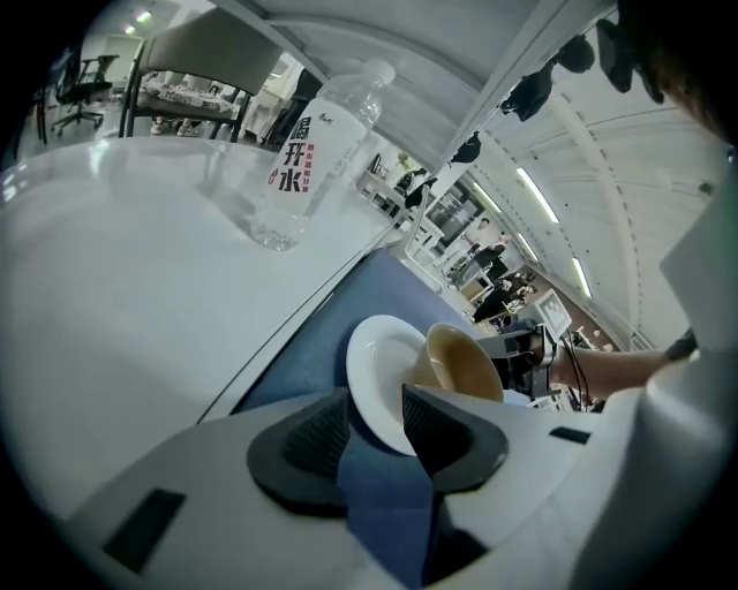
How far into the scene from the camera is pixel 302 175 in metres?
0.135

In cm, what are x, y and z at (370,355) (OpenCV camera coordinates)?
(0.0, 5.2, 16.5)

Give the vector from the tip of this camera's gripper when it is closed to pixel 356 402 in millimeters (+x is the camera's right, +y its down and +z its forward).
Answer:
(-19, 24, 14)

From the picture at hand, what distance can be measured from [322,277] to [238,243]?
10.6 cm

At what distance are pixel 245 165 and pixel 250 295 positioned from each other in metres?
0.397

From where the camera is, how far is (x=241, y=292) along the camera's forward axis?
132 mm

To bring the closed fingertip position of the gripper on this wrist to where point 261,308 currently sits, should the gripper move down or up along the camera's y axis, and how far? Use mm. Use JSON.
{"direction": "up", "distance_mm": 48}

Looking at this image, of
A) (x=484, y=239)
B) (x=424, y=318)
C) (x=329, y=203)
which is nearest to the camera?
(x=424, y=318)

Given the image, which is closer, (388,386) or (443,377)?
(388,386)

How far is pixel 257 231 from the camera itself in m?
0.167

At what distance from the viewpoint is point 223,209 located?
0.172 meters

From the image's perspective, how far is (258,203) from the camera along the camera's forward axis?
0.154 meters

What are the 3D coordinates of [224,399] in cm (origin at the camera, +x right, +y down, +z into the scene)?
(-9.0, 6.0, 8.0)

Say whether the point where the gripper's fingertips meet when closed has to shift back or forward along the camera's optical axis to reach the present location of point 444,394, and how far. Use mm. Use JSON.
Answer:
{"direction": "back", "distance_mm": 25}

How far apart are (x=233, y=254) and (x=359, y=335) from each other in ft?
0.504

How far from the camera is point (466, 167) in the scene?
3644 mm

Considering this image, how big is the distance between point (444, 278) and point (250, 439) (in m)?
4.511

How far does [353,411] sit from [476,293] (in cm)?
488.7

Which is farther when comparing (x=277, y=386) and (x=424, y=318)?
(x=424, y=318)

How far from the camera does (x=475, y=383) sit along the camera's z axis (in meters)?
0.188

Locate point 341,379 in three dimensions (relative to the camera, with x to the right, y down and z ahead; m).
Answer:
(-0.024, 0.065, 0.138)

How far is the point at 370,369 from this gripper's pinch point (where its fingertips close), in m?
0.046

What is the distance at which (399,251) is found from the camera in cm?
91.1

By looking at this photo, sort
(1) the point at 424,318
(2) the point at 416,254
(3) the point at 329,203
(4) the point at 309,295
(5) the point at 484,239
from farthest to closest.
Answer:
1. (5) the point at 484,239
2. (2) the point at 416,254
3. (3) the point at 329,203
4. (1) the point at 424,318
5. (4) the point at 309,295

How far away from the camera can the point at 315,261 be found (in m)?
0.229

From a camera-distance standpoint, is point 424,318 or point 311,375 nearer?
point 311,375

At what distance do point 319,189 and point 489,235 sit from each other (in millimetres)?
4889
